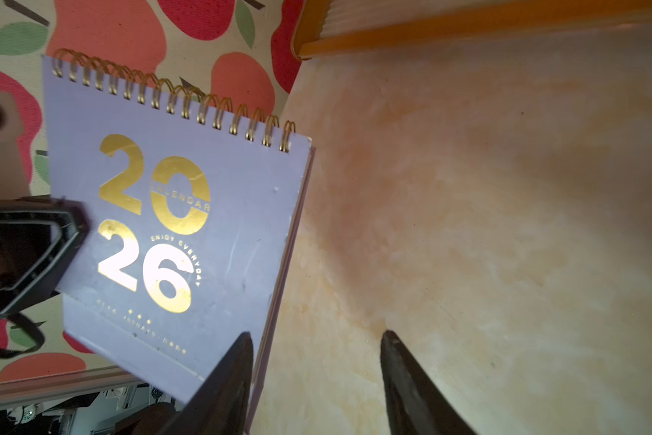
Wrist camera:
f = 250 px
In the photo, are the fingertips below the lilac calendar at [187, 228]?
Yes.
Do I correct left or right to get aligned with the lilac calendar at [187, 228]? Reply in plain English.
Looks like left.
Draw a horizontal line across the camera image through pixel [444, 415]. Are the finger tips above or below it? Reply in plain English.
In the camera image, the finger tips are above pixel [444, 415].
